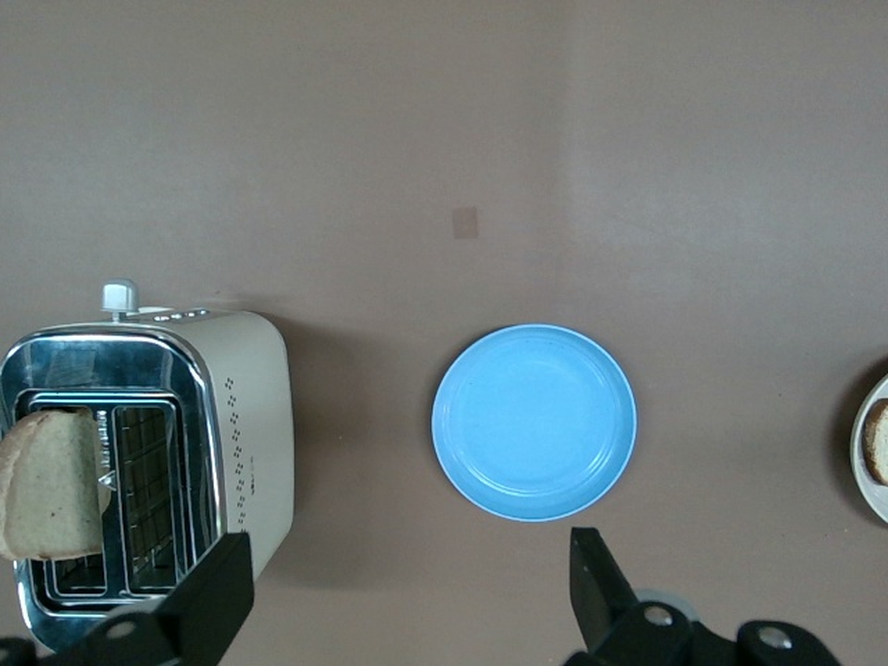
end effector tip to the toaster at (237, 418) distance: 28.4 centimeters.
